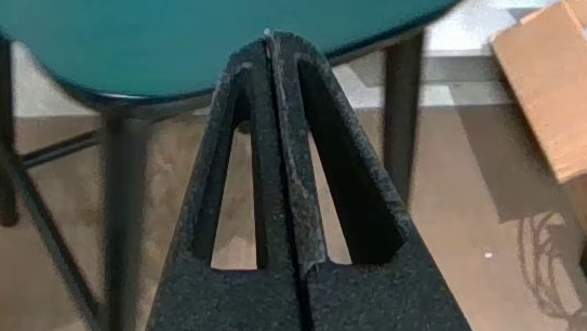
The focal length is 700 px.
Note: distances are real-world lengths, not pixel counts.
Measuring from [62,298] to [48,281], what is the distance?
0.109 ft

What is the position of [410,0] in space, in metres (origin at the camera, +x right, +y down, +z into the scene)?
(0.075, -0.108, 0.459)

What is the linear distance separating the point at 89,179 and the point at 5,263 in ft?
0.587

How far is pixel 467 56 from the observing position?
3.950 feet

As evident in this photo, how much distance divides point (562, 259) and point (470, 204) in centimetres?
14.4

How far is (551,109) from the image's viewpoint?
1.033 metres

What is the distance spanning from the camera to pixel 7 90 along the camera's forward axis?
2.514 feet

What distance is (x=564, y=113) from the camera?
3.337 feet

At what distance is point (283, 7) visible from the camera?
38.1 centimetres

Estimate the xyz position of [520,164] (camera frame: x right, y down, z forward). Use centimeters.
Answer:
(36.3, -0.4, 118.4)

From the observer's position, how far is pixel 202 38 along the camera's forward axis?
0.373 meters

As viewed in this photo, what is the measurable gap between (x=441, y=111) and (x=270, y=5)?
2.986 feet

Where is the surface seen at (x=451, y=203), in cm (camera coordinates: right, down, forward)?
(23.7, 5.6, 111.5)

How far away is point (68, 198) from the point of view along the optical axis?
3.388 ft

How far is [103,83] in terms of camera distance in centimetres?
39.4

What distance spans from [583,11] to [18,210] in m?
0.929

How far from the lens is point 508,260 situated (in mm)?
1061
